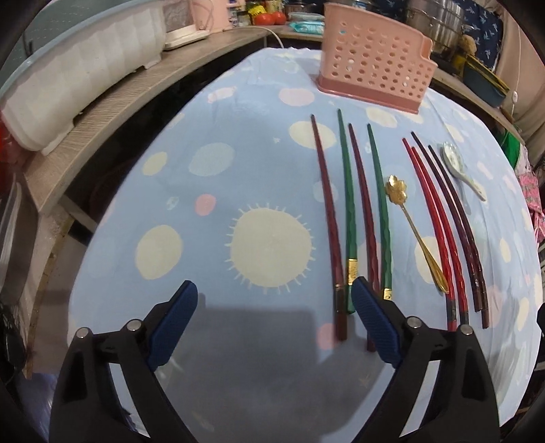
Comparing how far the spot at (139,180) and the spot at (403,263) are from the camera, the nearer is the spot at (403,263).
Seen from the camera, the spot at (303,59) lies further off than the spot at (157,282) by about 8.1 inches.
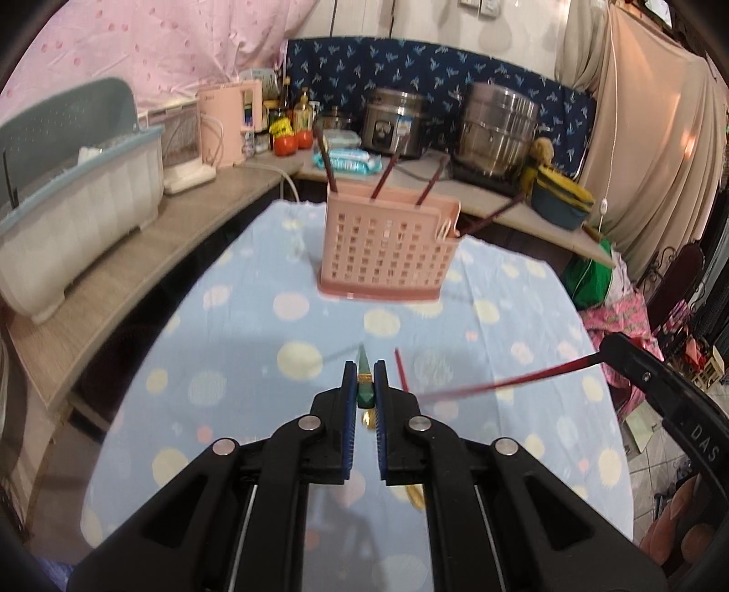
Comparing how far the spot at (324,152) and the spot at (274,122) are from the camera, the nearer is the spot at (324,152).
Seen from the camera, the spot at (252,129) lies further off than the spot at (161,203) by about 5.9 inches.
